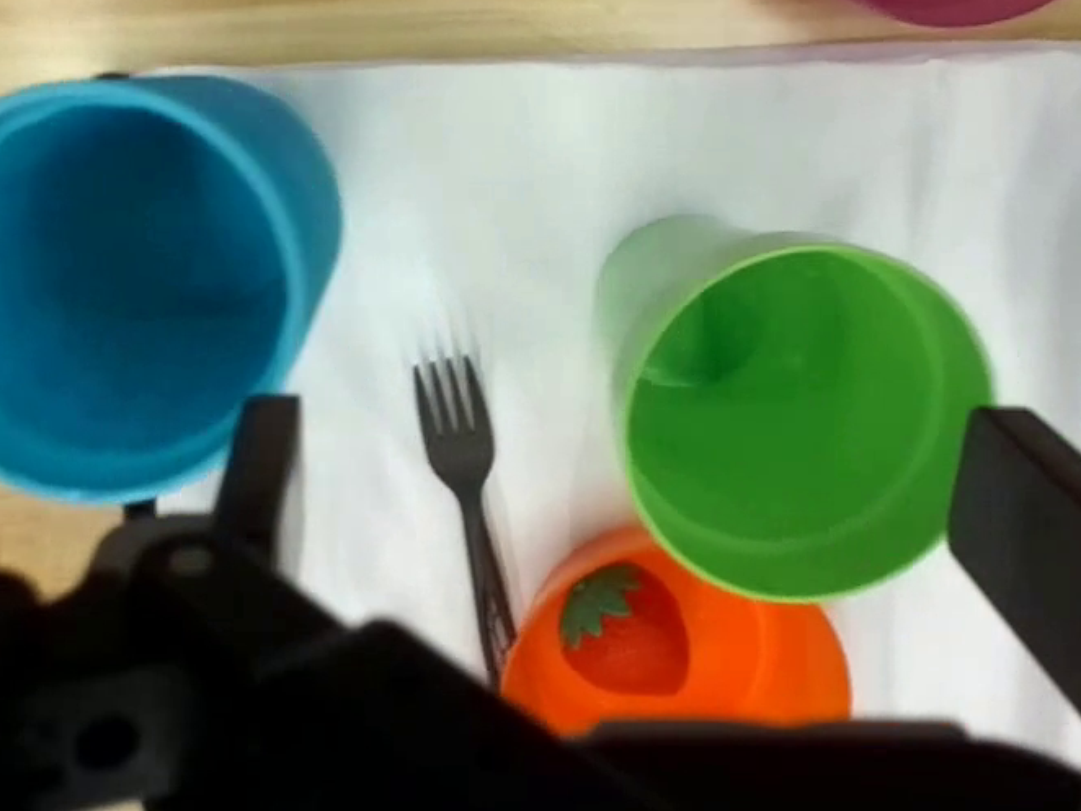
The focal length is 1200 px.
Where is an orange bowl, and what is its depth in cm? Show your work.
Pixel: (761, 669)
Endpoints: (519, 634), (829, 620)
Span in pixels = √((829 - 519)² + (634 - 620)²) = 310 px
Physical span ≈ 10.7 cm
Depth = focal length × physical span / span in pixels = 1200 × 10.7 / 310 = 41.4 cm
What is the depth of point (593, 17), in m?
0.419
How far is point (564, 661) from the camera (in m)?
0.435
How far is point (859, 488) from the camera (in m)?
0.322
